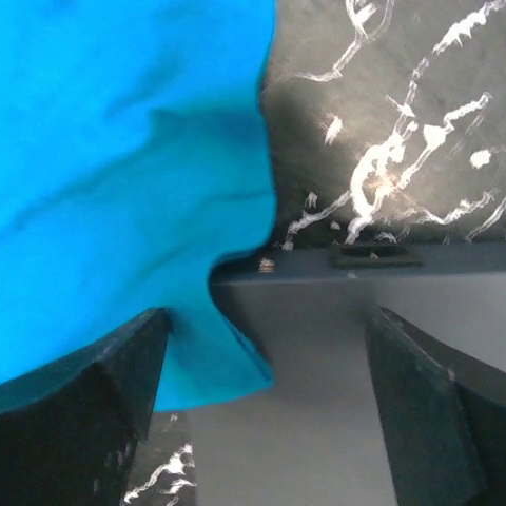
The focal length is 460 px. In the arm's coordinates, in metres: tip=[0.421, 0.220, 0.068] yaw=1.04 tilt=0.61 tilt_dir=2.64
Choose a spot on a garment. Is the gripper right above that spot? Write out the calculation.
Garment: at (49, 185)
Spot straight below the gripper: (248, 308)
Gap right in the image ≈ -0.079 m
Gap up in the image ≈ 0.037 m
Image right, in the arm's axes = (cos(yaw), sin(yaw)) = (cos(1.04), sin(1.04)) = (0.506, 0.862)
Image up, in the arm's axes = (-sin(yaw), cos(yaw)) = (-0.862, 0.506)
Move = gap right × image right + gap up × image up = -0.079 × (0.506, 0.862) + 0.037 × (-0.862, 0.506) = (-0.072, -0.049) m
Target = tip + move = (0.421, 0.220) + (-0.072, -0.049) = (0.349, 0.171) m
Length of the move = √((-0.072)² + (-0.049)²) = 0.087 m
Lined up (within 0.02 m)? 0.087 ≥ 0.02, so no
